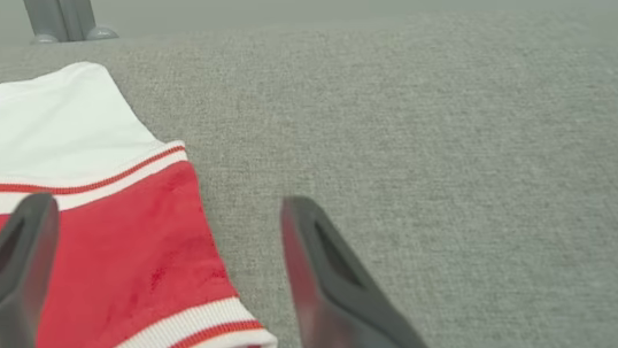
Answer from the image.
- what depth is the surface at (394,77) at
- 28.6cm
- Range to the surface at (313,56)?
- 30.6cm
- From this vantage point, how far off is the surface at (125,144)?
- 22.7cm
